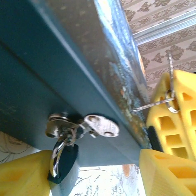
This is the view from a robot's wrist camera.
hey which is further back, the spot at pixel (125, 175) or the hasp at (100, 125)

The spot at pixel (125, 175).

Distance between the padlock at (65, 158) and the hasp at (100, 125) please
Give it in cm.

Approx. 2.8cm.

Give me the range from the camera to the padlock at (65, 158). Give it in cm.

Approx. 8.2cm.

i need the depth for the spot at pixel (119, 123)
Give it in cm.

Approx. 7.1cm.

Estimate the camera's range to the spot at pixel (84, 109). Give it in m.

Approx. 0.065m.

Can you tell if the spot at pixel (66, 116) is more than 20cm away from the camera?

No.

